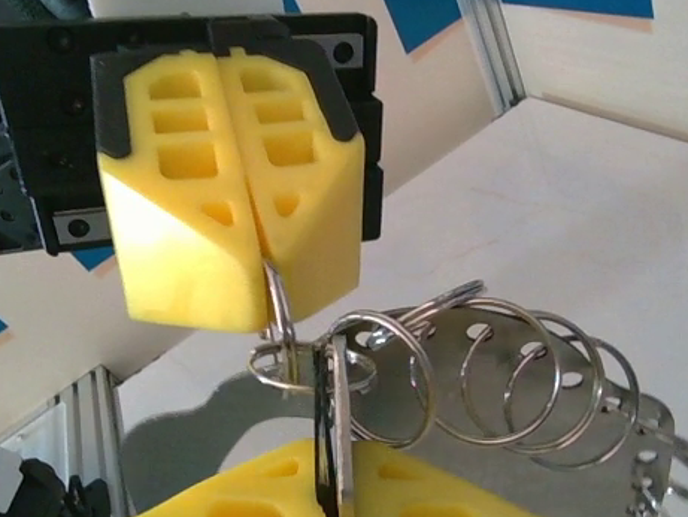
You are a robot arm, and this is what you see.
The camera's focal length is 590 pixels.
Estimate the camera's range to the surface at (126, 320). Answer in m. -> The camera is separated from the surface at (126, 320) by 0.806 m.
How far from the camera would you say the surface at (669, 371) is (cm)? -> The surface at (669, 371) appears at a camera distance of 46.2 cm.
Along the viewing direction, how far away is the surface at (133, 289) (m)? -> The surface at (133, 289) sits 0.110 m from the camera.
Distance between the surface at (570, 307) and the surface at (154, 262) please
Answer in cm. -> Taking depth into account, the surface at (570, 307) and the surface at (154, 262) are 51.0 cm apart.
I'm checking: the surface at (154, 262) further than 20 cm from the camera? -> No
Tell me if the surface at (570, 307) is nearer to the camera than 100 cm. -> Yes
